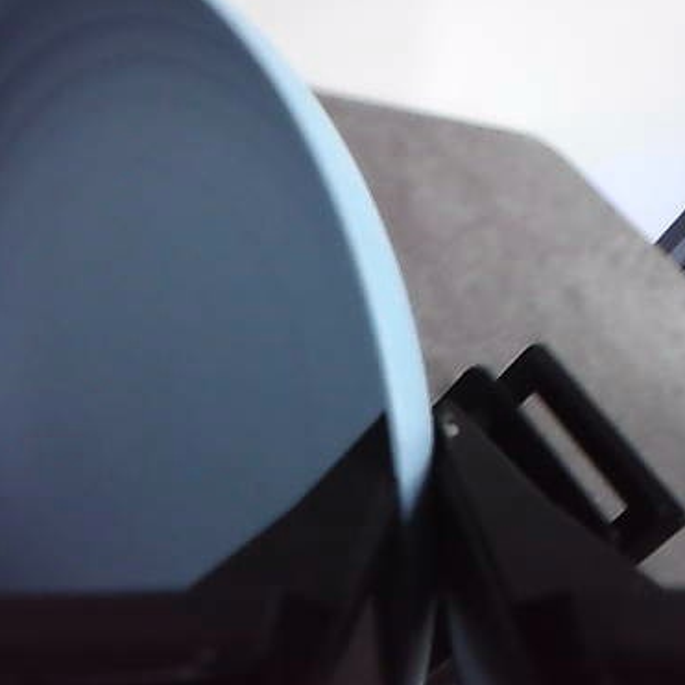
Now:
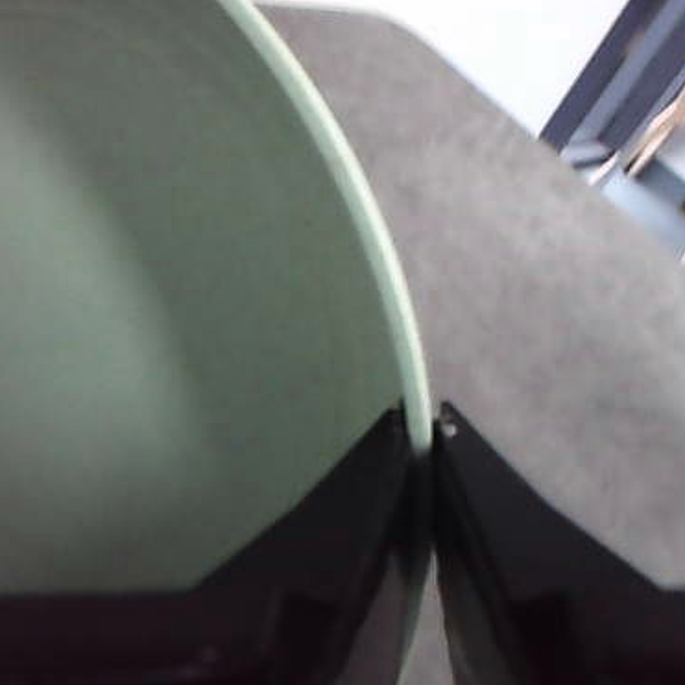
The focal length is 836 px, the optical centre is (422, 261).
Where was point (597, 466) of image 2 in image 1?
out of view
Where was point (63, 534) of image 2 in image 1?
hidden
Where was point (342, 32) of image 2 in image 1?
[508, 148]
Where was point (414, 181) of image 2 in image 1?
[575, 284]
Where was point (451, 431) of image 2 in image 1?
on the gripper
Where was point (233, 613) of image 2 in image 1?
on the gripper
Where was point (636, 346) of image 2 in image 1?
out of view
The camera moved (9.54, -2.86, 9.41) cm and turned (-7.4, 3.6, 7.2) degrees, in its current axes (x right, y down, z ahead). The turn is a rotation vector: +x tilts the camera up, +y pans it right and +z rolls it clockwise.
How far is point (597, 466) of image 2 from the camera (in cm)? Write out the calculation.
In image 1: out of view, so can't triangulate
Depth by eye ≈ 52.3 cm
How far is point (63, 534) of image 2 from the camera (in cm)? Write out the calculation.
In image 1: hidden, so can't triangulate
Depth by eye ≈ 18.9 cm
